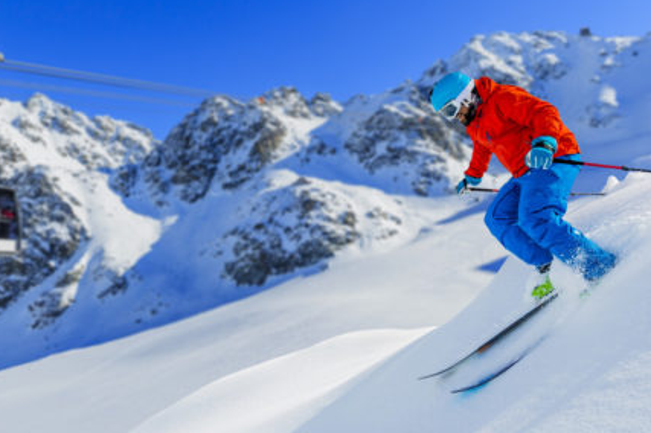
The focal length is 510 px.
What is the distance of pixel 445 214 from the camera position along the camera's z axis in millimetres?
41359

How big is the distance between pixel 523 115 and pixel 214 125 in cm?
5637

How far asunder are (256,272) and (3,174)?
38.4 meters

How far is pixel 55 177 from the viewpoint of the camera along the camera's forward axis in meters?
50.0

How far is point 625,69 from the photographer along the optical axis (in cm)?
6468

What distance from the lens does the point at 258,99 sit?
198ft

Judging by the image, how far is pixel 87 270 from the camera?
40.8 metres

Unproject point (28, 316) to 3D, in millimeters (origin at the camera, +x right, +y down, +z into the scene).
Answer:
(-22715, 7634, 37661)

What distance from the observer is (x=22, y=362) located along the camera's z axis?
98.3 feet

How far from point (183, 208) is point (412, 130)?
24.0 meters

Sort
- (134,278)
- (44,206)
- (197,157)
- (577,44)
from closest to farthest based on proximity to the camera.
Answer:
(134,278)
(44,206)
(197,157)
(577,44)

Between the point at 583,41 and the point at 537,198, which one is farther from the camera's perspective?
the point at 583,41

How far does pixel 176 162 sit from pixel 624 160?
137ft

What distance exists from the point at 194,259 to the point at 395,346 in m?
36.8

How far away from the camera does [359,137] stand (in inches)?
2056

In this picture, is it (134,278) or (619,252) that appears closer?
(619,252)

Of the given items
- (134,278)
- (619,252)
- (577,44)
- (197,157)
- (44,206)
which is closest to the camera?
(619,252)

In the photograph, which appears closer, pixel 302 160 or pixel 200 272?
pixel 200 272

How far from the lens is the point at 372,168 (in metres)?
48.6

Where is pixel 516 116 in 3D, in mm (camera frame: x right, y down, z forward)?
(1288, -685, 3588)

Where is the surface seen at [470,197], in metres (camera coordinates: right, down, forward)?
(12.06, -1.66, 44.29)

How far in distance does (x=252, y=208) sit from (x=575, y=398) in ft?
136

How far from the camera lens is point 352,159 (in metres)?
50.7
